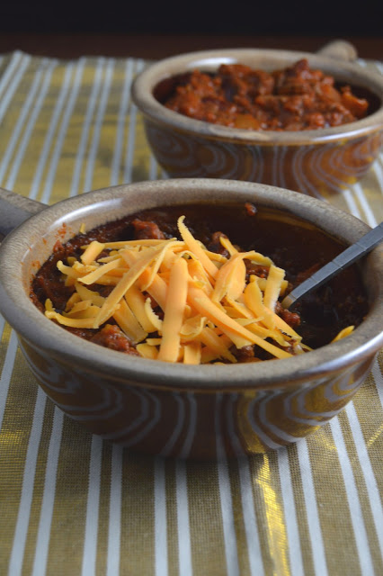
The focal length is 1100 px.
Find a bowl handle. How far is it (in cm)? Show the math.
Pixel: (339, 50)
Opposite edges: (319, 49), (357, 52)
Size in the image = sqrt((357 - 319)^2 + (52 - 49)^2) = 38 px
True size ≈ 2.1 cm
Distance from the camera = focal length * true size / size in the image = 1100 * 2.1 / 38 = 60.8 cm
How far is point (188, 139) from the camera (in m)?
0.476
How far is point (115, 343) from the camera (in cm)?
33.4
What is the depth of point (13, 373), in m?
0.395
